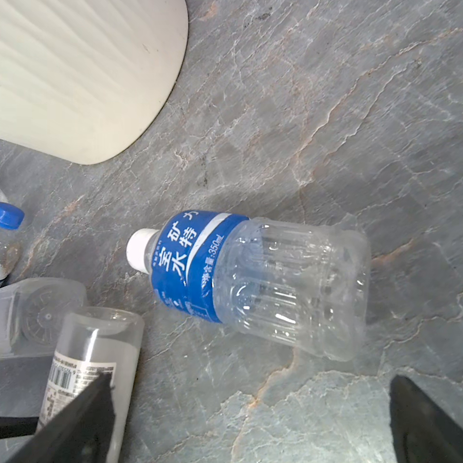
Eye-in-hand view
- Along the approach direction, how far must the gripper still advance to reach the blue-label bottle seen at 234,277?
(a) 79 mm
(b) 582 mm
(c) 154 mm
(d) 299 mm
- a
- How far left or right should I steer the arm to line up with the blue-label bottle seen at 234,277?
- 7 mm to the left.
